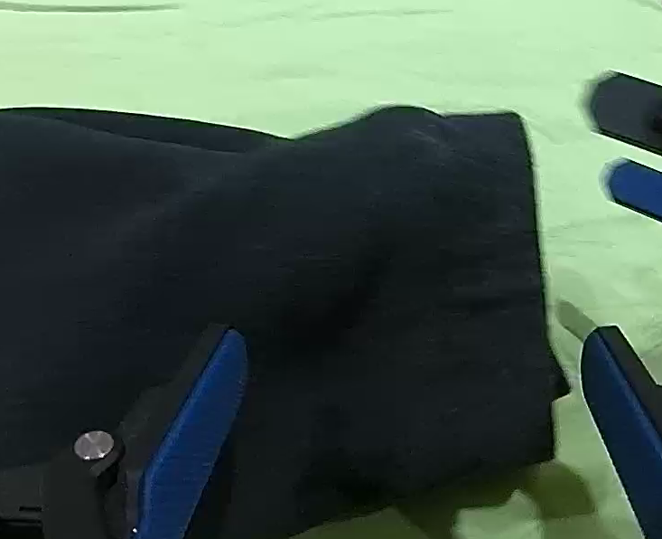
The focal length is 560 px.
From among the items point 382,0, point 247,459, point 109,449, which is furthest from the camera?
point 382,0

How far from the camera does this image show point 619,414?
93mm

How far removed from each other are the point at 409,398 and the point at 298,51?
258mm

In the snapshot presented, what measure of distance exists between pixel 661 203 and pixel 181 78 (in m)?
0.265

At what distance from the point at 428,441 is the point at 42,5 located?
359 mm

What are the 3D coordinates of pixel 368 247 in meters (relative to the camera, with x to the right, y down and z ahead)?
(0.010, -0.006, 0.147)

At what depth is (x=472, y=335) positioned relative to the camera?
0.152 m

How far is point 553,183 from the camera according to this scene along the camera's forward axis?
1.013 feet

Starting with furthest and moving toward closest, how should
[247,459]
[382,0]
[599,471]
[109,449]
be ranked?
[382,0], [599,471], [247,459], [109,449]

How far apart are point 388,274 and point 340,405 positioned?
39mm

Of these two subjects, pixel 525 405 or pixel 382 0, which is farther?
pixel 382 0

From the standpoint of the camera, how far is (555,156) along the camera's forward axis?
1.066 ft

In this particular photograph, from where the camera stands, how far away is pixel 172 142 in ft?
0.600

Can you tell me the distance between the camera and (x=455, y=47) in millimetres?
374

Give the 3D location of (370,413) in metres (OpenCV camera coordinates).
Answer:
(0.010, 0.041, 0.154)

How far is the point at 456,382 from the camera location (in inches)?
6.02

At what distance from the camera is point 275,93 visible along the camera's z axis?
31.0 cm

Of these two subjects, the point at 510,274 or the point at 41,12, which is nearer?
the point at 510,274

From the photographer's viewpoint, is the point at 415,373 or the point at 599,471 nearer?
the point at 415,373

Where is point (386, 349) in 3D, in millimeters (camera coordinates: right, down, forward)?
(15, 22, 153)

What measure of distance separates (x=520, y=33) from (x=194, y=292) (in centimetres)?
37.9

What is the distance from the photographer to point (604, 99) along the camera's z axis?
13.8 centimetres

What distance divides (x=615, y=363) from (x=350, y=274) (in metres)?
0.073
